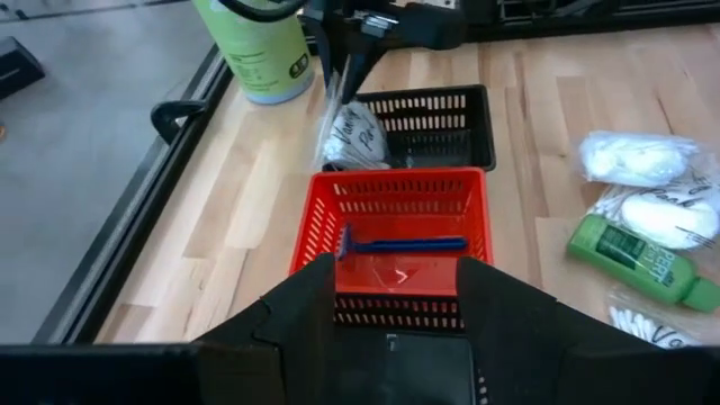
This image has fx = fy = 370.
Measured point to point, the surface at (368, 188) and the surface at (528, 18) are 34 centimeters apart.
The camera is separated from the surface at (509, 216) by 34 centimeters.
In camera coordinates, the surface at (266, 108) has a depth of 50 centimeters.
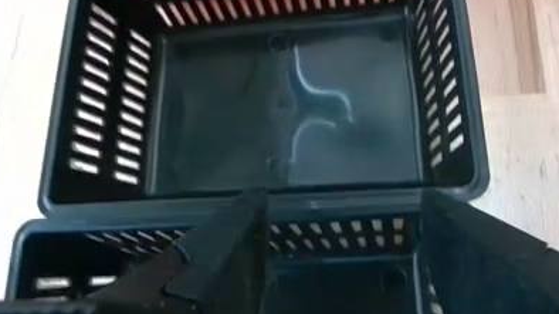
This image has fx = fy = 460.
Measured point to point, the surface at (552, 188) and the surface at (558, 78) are 5 centimeters apart.
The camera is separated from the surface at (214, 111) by 22 centimeters.
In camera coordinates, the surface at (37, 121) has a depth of 25 centimeters.
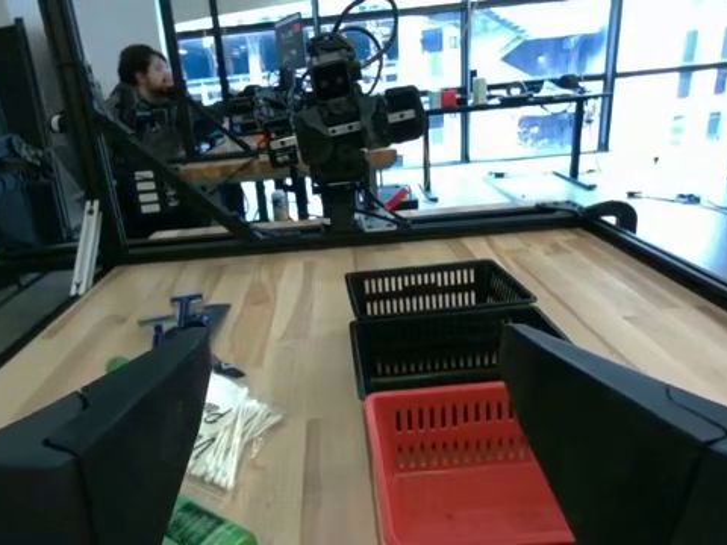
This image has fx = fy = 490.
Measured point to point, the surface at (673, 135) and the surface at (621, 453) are 467 centimeters apart.
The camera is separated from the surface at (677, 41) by 377 centimeters.
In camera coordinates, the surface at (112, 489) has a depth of 6 centimeters.
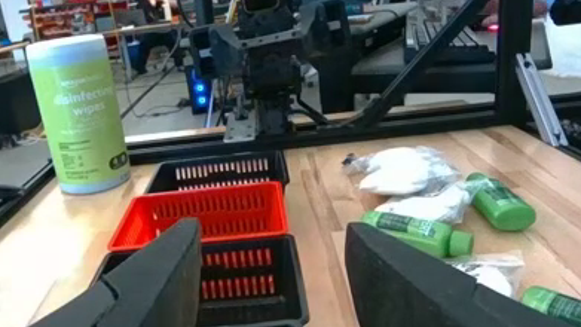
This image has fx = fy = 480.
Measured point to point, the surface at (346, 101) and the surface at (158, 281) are 124 centimeters apart.
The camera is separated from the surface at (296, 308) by 37 centimeters.
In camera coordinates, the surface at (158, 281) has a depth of 7 centimeters.
